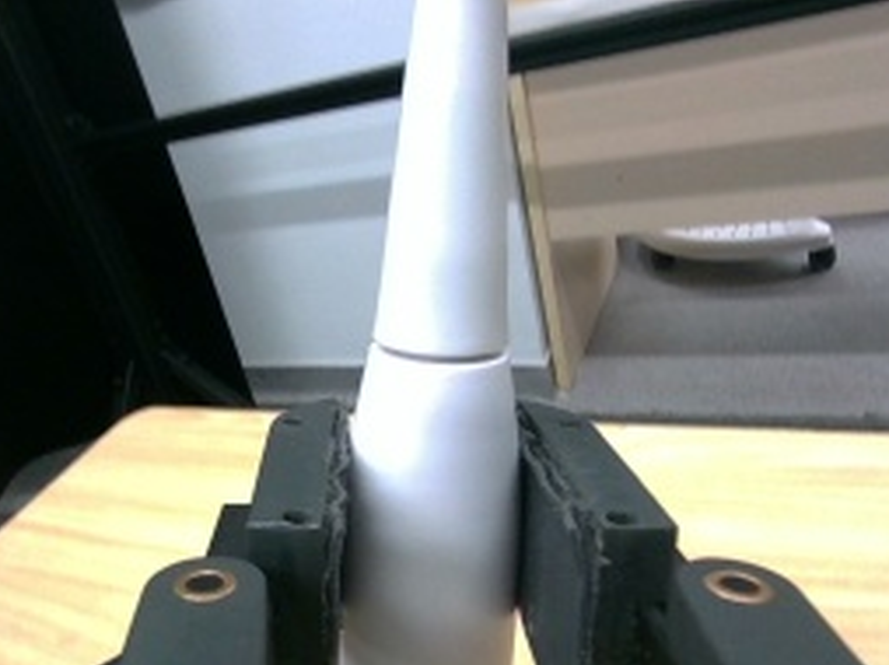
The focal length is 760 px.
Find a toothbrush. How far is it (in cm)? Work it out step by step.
Position in the image: (435, 512)
Endpoints: (359, 413), (513, 421)
Size in the image = √((513 - 359)² + (421 - 413)²) = 154 px
Physical size ≈ 1.9 cm
Distance from the camera = focal length · physical size / size in the image = 760 · 1.9 / 154 = 9.4 cm
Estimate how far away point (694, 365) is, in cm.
147.4
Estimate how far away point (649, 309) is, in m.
1.693
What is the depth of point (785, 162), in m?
1.143
